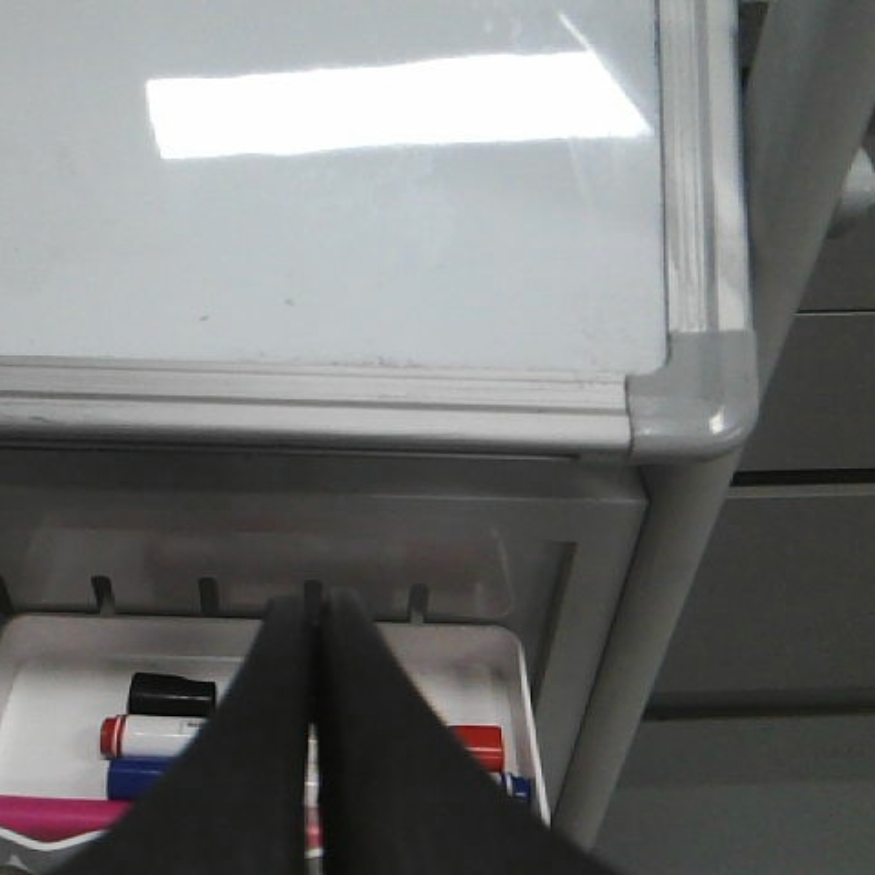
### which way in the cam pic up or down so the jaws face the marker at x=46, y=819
down

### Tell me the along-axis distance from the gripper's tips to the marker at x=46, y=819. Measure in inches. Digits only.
5.2

